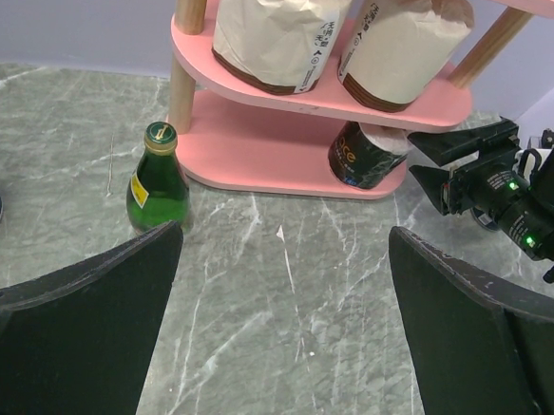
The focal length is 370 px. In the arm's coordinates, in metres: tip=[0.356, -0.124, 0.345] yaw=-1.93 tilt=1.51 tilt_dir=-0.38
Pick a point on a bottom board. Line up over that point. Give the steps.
Bottom board: at (238, 146)
Going straight down, the gripper lands at: (193, 371)
Error right in the picture ≈ 0.011 m
Error up in the picture ≈ 0.297 m
Picture right, in the arm's axes = (cos(yaw), sin(yaw)) = (cos(-1.93), sin(-1.93)) = (-0.352, -0.936)
Picture up, in the arm's axes = (-sin(yaw), cos(yaw)) = (0.936, -0.352)
Move = error right × picture right + error up × picture up = 0.011 × (-0.352, -0.936) + 0.297 × (0.936, -0.352) = (0.274, -0.115) m
New position = tip + move = (0.356, -0.124) + (0.274, -0.115) = (0.630, -0.239) m
Distance to move = √(0.274² + (-0.115)²) = 0.297 m
Already lined up (within 0.02 m)? 0.297 ≥ 0.02, so no
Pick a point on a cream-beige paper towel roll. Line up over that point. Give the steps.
Cream-beige paper towel roll: at (414, 20)
Going straight down, the gripper lands at: (193, 371)
Error right in the picture ≈ 0.122 m
Error up in the picture ≈ 0.254 m
Picture right, in the arm's axes = (cos(yaw), sin(yaw)) = (cos(-1.93), sin(-1.93)) = (-0.352, -0.936)
Picture up, in the arm's axes = (-sin(yaw), cos(yaw)) = (0.936, -0.352)
Move = error right × picture right + error up × picture up = 0.122 × (-0.352, -0.936) + 0.254 × (0.936, -0.352) = (0.195, -0.204) m
New position = tip + move = (0.356, -0.124) + (0.195, -0.204) = (0.551, -0.328) m
Distance to move = √(0.195² + (-0.204)²) = 0.282 m
Already lined up (within 0.02 m)? 0.282 ≥ 0.02, so no
